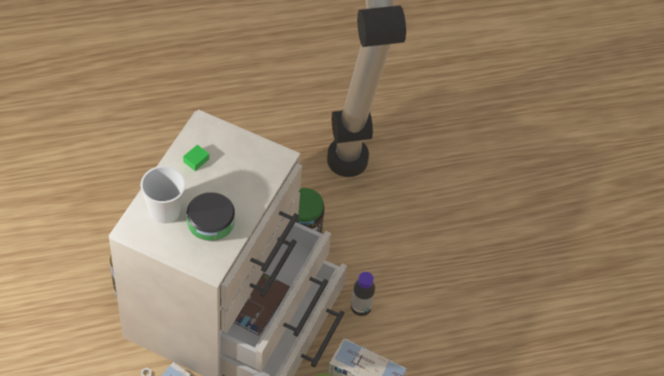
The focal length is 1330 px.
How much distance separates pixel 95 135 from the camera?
2.90 m

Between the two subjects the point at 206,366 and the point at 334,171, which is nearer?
the point at 206,366

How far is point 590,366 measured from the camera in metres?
2.66

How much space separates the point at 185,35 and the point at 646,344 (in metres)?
1.24

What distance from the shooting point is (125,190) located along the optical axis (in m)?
2.82

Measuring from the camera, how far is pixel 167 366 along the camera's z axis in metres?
2.60

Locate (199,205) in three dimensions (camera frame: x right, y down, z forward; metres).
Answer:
(-0.233, 0.031, 2.332)

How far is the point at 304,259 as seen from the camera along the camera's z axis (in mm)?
2637

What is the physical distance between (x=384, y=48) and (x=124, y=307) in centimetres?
69.1

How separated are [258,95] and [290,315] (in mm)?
649

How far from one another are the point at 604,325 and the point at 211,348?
0.82m

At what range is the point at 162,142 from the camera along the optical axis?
2.90 m

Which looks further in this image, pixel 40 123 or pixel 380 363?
pixel 40 123

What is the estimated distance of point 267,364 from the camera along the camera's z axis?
8.536 ft

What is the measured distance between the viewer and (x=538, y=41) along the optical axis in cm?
313.7

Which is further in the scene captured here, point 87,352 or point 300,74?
point 300,74

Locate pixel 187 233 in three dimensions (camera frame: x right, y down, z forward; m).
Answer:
(-0.254, 0.079, 2.340)
